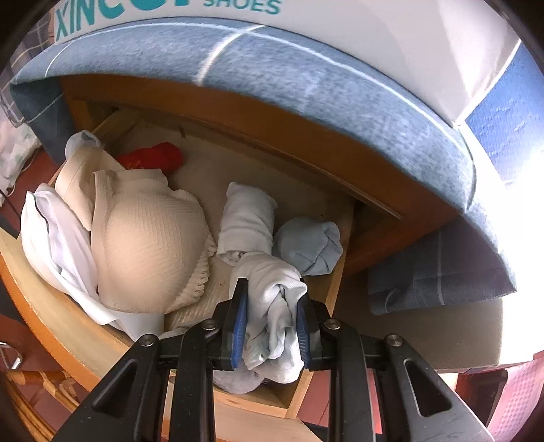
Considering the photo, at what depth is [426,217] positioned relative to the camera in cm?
12.6

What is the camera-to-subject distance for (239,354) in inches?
2.93

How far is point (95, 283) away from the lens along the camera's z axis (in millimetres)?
133

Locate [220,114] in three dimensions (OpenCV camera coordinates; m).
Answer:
(-0.034, -0.078, 0.122)

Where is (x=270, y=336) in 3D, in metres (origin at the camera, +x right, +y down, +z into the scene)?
(0.000, 0.051, 0.092)

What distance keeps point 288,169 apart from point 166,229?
0.633ft

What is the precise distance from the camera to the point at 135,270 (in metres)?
0.151

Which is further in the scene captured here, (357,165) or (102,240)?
(102,240)

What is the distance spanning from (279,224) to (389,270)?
0.144 metres

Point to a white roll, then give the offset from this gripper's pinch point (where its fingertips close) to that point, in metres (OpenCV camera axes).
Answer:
(247, 221), offset (-0.026, -0.046, 0.082)

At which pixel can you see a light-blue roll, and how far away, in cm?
[308,247], 18.2 cm

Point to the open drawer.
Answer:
(316, 299)

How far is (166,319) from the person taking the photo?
0.609ft

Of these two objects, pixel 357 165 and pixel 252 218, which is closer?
pixel 357 165

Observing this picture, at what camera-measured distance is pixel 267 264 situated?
118 mm

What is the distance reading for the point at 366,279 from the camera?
23.7 cm

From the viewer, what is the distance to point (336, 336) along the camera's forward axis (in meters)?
0.071

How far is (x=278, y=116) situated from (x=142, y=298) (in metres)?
0.176

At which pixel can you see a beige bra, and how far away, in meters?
(150,252), 0.159 meters

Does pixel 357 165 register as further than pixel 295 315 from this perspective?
Yes

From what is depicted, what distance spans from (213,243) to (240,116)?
14.6 cm
